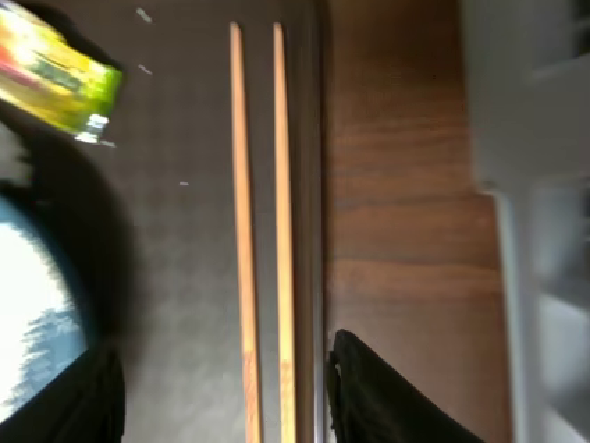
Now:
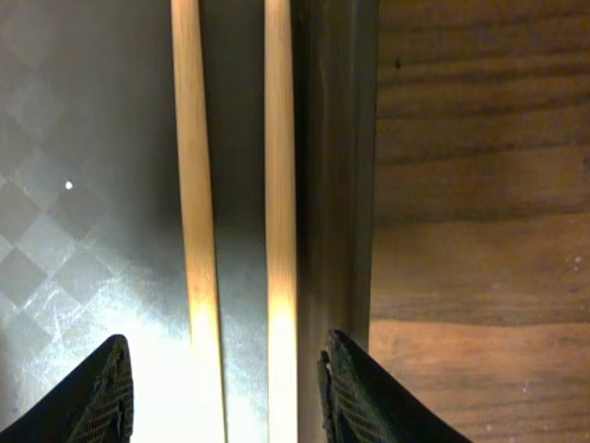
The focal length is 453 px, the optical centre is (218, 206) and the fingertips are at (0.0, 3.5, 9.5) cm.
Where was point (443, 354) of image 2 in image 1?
[379, 281]
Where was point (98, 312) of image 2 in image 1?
[194, 248]
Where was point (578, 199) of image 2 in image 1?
[449, 194]
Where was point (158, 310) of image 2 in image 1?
[223, 246]
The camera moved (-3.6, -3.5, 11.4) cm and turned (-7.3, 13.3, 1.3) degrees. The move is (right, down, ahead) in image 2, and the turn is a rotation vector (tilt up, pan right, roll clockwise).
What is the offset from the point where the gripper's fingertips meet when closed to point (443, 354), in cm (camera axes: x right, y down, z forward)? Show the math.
In image 1: (379, 281)
Lens distortion: small
With the camera's turn undone = (379, 281) rotated by (7.3, -13.3, -1.3) degrees = (267, 218)
Parallax in x = 267 - 443 = -176 px
Pixels from centre = 267 - 218 = 49 px
Depth = (focal length · move right - pixels from centre · move ahead) / parallax = (453 · (-3.6) - 49 · 11.4) / (-176) = (-1630.8 - 558.6) / (-176) = -2189.4 / (-176) = 12.4 cm
Right of the camera = (x - centre x) · depth / focal length = (443 - 218) · 12.4 / 453 = 6.2 cm
Down from the camera = (y - centre y) · depth / focal length = (354 - 206) · 12.4 / 453 = 4.1 cm
Offset = (right, down, depth) - fingertips = (6.2, 4.1, 12.4) - (0.0, 3.5, 9.5) = (6.2, 0.6, 2.9) cm
Is that point where the fingertips would close? no
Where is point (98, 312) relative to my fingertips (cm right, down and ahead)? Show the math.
In image 1: (194, 248)
Lens distortion: small
With the camera's turn undone = (194, 248) rotated by (7.3, -13.3, -1.3) degrees = (86, 192)
Parallax in y = 192 - 312 = -120 px
Pixels from centre = 192 - 206 = -14 px
Depth = (focal length · move down - pixels from centre · move ahead) / parallax = (453 · (-3.5) - (-14) · 11.4) / (-120) = (-1585.5 - (-159.6)) / (-120) = -1425.9 / (-120) = 11.9 cm
Right of the camera = (x - centre x) · depth / focal length = (98 - 218) · 11.9 / 453 = -3.2 cm
Down from the camera = (y - centre y) · depth / focal length = (312 - 206) · 11.9 / 453 = 2.8 cm
Offset = (right, down, depth) - fingertips = (-3.2, 2.8, 11.9) - (0.0, 3.5, 9.5) = (-3.2, -0.7, 2.4) cm
Is that point where the fingertips would close? no
